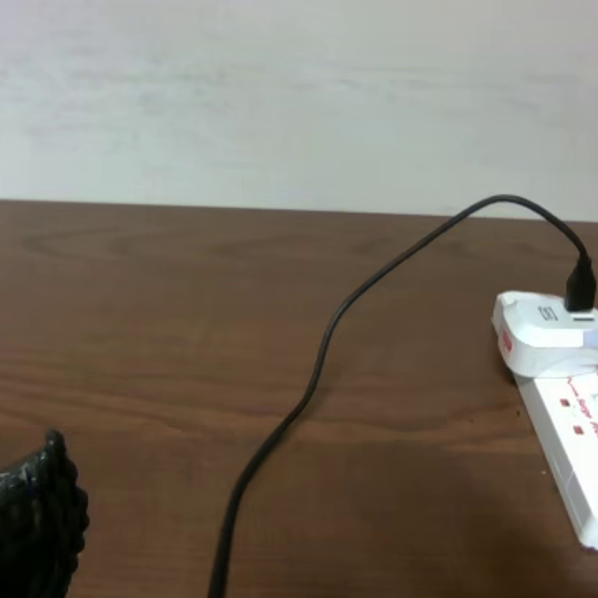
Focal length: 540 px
Operator: Determine the axial distance between the fingertips and the white adapter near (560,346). A rough figure will do.
Robot: 8 in
Operator: Which way, and how far, should the hand shift sideways to be centered on the white adapter? A rough figure will do.
Robot: Right: 5 in
